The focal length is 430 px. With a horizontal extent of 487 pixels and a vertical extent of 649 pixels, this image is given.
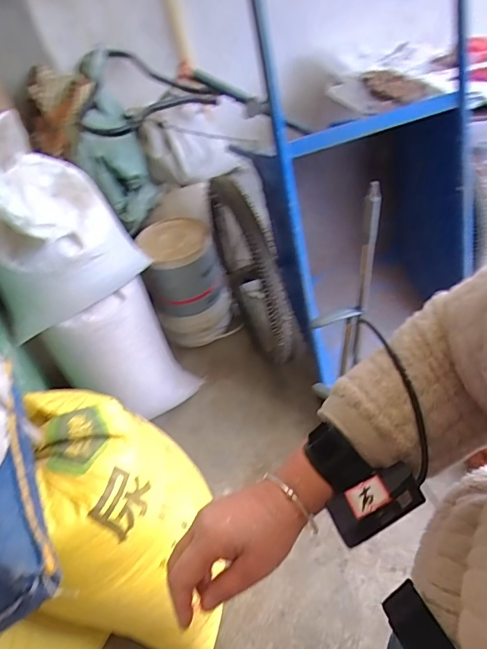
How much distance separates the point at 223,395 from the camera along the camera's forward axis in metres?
1.60

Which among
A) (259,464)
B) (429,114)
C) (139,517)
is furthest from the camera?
(259,464)

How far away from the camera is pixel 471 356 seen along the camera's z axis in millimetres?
298

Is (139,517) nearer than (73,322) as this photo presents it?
Yes

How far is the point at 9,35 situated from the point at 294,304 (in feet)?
4.47

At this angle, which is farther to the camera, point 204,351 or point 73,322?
point 204,351

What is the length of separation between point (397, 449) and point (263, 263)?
91.8 cm

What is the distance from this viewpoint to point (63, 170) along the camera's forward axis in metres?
1.13

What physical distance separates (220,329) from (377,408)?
4.840 ft

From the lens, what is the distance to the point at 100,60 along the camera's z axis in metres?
1.51

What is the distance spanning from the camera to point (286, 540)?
33.7 cm

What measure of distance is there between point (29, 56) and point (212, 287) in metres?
1.06

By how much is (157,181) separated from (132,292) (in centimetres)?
65.3

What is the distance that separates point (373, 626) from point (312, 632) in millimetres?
156

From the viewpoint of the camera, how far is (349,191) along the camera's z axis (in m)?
1.36

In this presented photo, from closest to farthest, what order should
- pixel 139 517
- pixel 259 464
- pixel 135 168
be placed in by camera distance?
pixel 139 517 < pixel 259 464 < pixel 135 168

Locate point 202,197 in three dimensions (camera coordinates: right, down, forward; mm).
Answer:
(-152, -467, 1593)

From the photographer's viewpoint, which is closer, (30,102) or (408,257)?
(30,102)

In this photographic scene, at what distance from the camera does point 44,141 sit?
159.9cm

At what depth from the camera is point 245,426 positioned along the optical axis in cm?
152.3

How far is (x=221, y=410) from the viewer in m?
1.56

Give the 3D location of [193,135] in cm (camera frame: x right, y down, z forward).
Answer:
(-18.8, -70.8, 161.8)

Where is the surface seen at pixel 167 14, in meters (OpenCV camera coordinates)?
(-0.309, -1.258, 1.755)
